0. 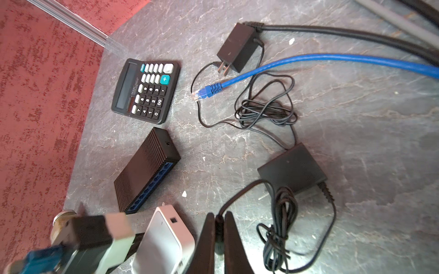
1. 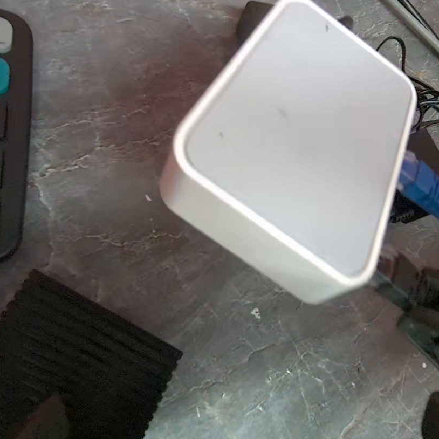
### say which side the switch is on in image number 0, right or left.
left

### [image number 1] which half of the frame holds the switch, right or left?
right

